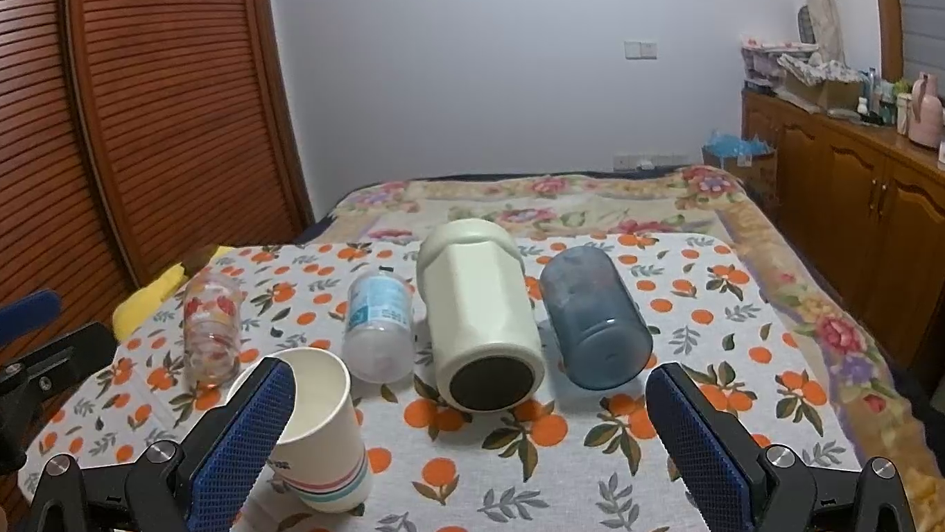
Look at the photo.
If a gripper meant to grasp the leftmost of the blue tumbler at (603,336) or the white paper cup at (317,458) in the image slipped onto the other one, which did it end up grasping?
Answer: the blue tumbler
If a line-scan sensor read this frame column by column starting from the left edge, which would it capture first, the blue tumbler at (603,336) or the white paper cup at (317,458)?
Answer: the white paper cup
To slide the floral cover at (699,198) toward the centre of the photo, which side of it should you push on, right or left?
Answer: right
